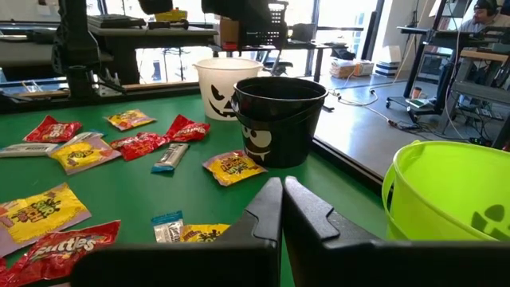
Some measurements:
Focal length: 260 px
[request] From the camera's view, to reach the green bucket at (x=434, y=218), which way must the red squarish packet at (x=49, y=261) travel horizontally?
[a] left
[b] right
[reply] b
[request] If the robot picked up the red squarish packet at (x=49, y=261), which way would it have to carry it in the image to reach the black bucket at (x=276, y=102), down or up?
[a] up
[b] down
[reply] a
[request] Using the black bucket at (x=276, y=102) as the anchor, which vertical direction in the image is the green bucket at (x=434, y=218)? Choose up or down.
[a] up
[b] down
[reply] b
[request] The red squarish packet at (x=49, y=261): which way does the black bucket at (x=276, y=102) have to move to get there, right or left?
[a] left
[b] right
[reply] a
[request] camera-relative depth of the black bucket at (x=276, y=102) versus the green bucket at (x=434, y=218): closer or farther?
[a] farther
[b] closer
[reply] a
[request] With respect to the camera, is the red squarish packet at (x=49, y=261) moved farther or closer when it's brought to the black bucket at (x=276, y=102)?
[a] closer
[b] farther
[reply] b
